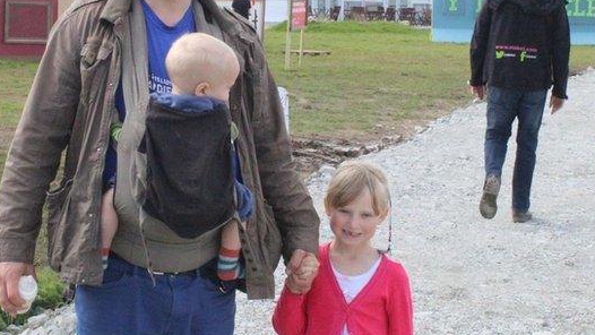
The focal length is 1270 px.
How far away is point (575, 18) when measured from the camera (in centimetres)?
3942

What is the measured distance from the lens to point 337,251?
3.65 metres

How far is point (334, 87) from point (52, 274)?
1318 centimetres

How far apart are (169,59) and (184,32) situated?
23 centimetres

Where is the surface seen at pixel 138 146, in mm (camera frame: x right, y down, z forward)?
(-370, -49, 2947)

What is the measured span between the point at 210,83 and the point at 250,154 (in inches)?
13.0

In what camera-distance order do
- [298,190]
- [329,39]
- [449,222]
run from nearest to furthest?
[298,190] < [449,222] < [329,39]

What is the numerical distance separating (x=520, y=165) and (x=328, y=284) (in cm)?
538

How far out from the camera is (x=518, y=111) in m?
8.84

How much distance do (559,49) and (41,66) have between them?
244 inches

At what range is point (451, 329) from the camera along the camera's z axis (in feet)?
20.4

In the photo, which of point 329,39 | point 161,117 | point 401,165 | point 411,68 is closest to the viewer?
point 161,117

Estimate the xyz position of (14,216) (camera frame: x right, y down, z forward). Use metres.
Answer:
(-0.70, 0.12, 3.12)

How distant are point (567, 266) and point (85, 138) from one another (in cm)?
512

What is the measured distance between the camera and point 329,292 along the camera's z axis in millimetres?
3610

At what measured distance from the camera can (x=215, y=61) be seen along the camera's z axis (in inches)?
116

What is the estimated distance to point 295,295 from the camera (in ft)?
11.6

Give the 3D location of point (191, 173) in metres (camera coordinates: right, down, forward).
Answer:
(-0.24, 0.01, 2.90)

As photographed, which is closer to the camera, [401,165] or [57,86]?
[57,86]

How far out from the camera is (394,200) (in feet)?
31.9

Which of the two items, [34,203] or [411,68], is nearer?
[34,203]

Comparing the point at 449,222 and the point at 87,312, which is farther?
the point at 449,222

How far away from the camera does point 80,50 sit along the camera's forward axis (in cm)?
307
